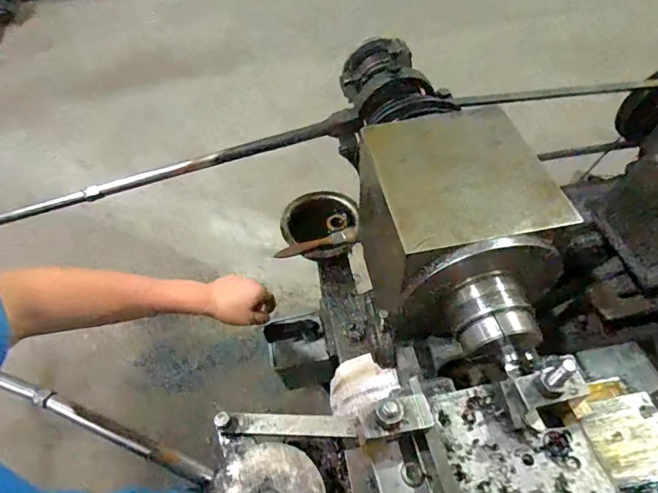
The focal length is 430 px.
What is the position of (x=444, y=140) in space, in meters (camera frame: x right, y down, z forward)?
(0.117, -0.109, 0.440)

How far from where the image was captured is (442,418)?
371mm

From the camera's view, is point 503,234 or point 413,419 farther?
point 503,234

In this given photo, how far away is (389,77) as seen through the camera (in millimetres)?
551

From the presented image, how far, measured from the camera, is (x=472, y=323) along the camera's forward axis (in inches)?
14.83

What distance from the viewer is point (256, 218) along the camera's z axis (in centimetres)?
169.2

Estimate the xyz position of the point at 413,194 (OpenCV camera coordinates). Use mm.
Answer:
(79, -50, 408)

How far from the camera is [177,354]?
4.576 feet

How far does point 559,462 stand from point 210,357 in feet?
4.02

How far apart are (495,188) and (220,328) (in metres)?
1.19

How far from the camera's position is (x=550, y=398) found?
341 millimetres

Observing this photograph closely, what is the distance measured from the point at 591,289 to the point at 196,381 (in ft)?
3.86

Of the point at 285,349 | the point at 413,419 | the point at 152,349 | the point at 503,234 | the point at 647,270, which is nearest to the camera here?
the point at 413,419

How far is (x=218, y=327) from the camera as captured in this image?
56.13 inches

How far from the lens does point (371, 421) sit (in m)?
0.34

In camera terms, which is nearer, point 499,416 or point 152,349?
point 499,416

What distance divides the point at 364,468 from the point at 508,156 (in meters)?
0.32

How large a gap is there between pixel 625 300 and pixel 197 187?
57.52 inches

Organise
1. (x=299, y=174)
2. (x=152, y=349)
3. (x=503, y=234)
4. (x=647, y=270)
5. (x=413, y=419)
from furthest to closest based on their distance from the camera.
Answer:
(x=299, y=174) → (x=152, y=349) → (x=647, y=270) → (x=503, y=234) → (x=413, y=419)

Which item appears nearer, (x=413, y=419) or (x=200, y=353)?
(x=413, y=419)

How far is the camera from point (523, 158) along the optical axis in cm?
41.8

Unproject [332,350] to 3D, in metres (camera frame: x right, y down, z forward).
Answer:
(0.005, 0.162, 0.667)

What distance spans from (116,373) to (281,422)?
3.793ft
